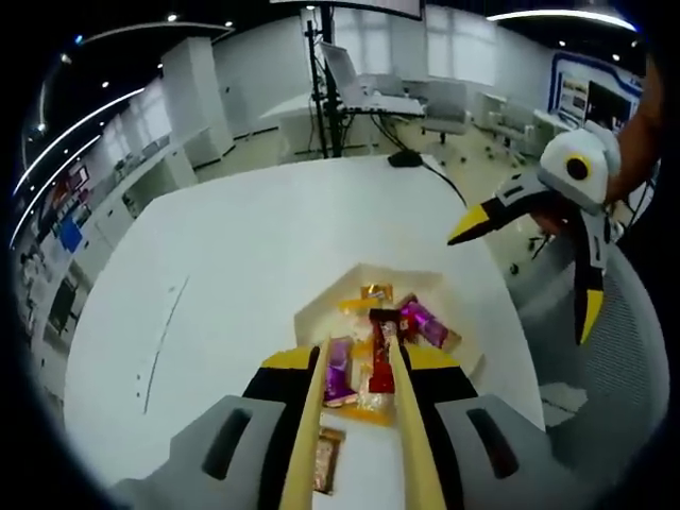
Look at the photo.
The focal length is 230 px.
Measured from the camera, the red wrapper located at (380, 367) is 20.5 centimeters away.
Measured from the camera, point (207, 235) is 44.4 centimeters away.
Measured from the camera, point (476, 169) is 209.6 centimeters away.
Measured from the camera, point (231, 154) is 331.7 centimeters away.
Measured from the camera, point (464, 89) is 183.1 centimeters away.
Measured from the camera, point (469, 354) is 21.3 centimeters away.
